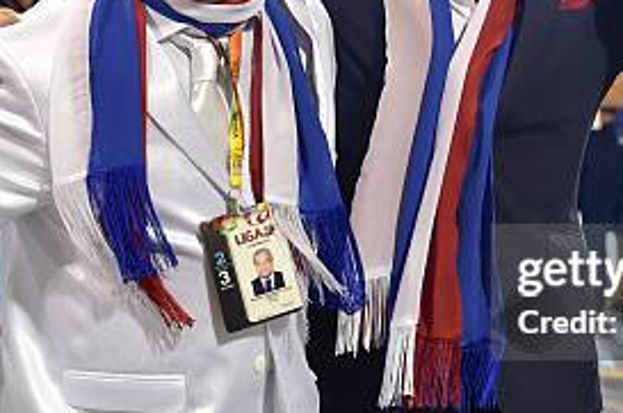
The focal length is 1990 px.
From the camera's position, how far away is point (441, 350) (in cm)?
295

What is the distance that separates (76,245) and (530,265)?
2.42 ft

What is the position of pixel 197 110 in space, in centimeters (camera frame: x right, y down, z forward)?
(-16, -13, 272)

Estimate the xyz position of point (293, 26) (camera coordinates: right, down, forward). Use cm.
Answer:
(-3, -26, 283)

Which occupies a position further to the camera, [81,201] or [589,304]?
[589,304]

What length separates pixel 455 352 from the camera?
2.95 meters

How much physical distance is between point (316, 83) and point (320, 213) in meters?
0.19

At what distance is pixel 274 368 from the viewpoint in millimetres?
2787

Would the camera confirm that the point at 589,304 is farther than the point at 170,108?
Yes

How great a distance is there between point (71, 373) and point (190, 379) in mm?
162

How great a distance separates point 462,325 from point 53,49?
74 cm

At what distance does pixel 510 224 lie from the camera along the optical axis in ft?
9.83

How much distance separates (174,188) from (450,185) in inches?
18.1

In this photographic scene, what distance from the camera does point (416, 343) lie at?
9.68 feet

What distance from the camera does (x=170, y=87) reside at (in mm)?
2692

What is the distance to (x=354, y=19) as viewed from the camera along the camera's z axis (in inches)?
118

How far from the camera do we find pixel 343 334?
2.96m

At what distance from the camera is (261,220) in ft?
8.90

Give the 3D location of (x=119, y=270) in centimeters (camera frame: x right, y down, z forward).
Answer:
(-26, 9, 267)

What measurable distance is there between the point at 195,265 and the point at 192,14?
1.12 ft

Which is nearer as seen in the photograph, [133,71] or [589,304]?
[133,71]
